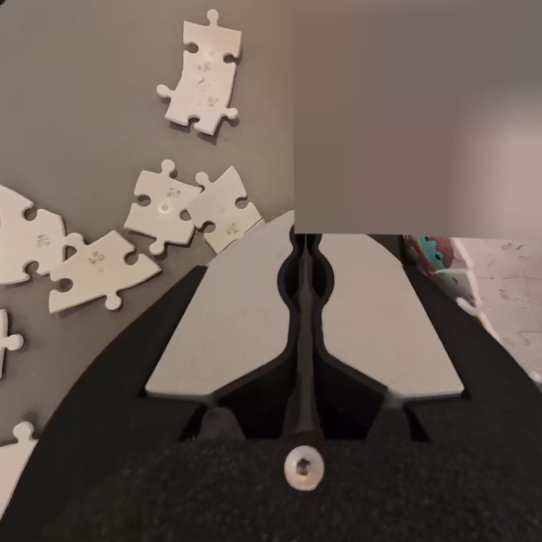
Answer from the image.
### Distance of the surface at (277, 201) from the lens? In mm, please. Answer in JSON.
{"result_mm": 152}

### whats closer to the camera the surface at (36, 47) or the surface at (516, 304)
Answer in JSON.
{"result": "surface at (516, 304)"}

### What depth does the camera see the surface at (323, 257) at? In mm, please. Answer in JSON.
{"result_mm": 98}

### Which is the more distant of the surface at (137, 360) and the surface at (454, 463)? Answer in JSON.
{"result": "surface at (137, 360)"}

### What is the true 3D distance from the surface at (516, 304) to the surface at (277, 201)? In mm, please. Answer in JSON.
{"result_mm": 115}

